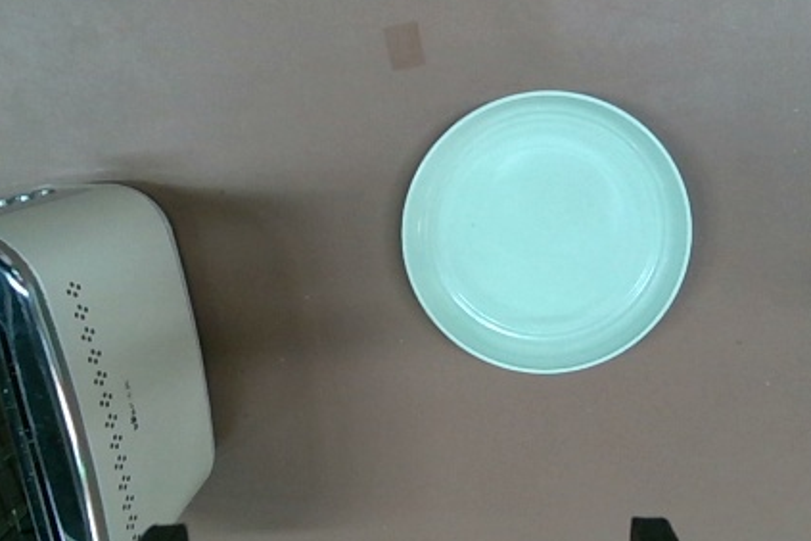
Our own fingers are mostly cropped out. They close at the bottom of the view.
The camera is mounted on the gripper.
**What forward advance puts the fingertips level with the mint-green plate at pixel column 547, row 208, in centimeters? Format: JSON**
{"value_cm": 36.6}

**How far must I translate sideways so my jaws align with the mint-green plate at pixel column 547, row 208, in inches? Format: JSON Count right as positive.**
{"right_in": 2.7}

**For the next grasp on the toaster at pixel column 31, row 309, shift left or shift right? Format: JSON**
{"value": "left"}

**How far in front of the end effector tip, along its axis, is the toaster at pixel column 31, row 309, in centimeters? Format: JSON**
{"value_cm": 21.3}

